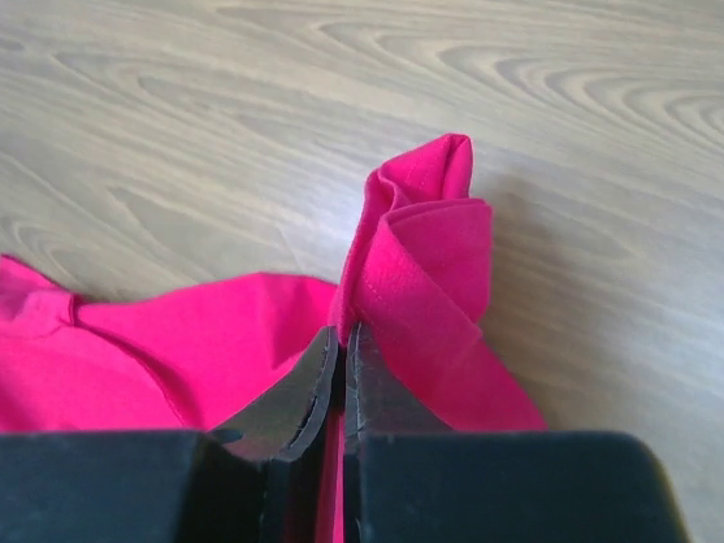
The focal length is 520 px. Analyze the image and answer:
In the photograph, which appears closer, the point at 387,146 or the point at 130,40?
the point at 387,146

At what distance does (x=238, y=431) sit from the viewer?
0.074m

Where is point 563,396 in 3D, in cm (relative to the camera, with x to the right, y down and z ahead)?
(10.5, 6.5, 26.6)

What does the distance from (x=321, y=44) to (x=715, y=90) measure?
23.0 centimetres

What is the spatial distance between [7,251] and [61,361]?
5.59 inches

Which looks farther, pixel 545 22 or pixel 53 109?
pixel 53 109

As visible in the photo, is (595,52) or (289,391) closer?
(289,391)

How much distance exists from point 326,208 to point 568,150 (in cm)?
14.9

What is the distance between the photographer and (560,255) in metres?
0.270

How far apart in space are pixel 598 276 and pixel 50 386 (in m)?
0.432

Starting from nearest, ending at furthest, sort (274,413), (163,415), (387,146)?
(274,413) < (387,146) < (163,415)

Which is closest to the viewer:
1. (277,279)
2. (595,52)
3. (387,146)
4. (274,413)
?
(274,413)

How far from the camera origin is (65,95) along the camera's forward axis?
46.1 centimetres

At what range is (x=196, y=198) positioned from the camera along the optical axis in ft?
1.261

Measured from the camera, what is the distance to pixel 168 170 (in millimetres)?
399

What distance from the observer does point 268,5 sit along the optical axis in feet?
1.192

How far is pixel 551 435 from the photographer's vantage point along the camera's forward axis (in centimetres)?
3.3

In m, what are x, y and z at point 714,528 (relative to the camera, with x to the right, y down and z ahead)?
(0.163, 0.119, 0.235)

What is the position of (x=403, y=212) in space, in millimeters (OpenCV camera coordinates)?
(13, -19, 166)

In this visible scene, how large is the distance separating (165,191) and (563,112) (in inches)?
11.44

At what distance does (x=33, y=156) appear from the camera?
479 millimetres

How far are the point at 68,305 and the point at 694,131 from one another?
17.80 inches

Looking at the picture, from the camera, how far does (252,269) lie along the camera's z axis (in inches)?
14.10
